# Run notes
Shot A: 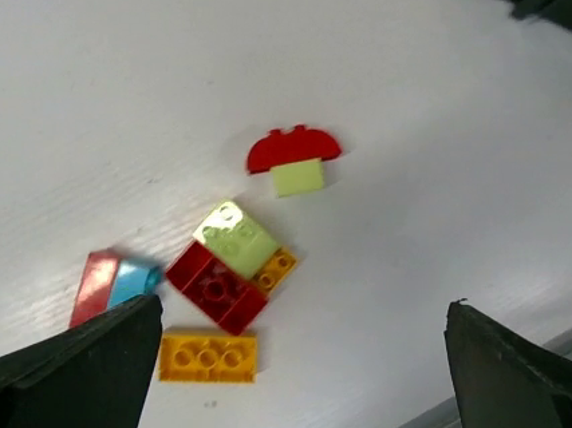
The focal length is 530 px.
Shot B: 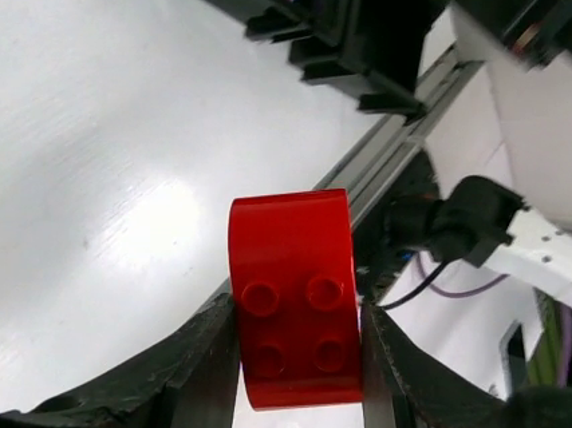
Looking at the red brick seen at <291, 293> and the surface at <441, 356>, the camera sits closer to the red brick seen at <291, 293>.
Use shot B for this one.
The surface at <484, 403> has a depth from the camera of 73 mm.
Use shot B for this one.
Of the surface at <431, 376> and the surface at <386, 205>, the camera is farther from the surface at <386, 205>.
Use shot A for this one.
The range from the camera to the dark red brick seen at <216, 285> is 333 mm.
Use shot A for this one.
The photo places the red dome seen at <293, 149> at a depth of 339 mm.
